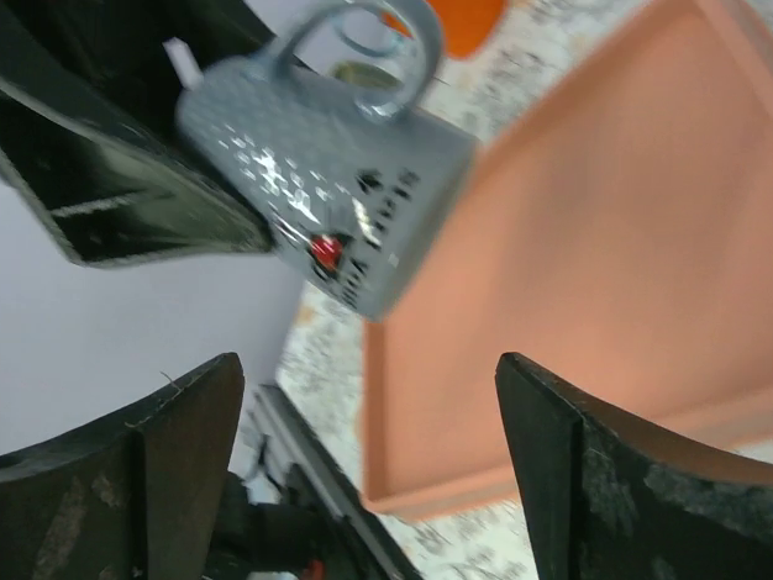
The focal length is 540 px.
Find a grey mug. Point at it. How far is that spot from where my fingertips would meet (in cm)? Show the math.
Where the fingertips would meet: pixel (368, 365), depth ≈ 14.9 cm
Grey mug: pixel (338, 158), depth ≈ 15.2 cm
Ahead = object depth - fingertip depth = 15.2 - 14.9 = 0.3 cm
Right of the fingertips ≈ -0.9 cm
Down from the fingertips ≈ -5.8 cm
Straight-line distance = √(ahead² + right² + down²) = √(0.3² + (-0.9)² + (-5.8)²) = 5.9 cm
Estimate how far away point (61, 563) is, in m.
0.065
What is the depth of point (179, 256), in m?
0.185
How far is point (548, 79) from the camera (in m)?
0.405
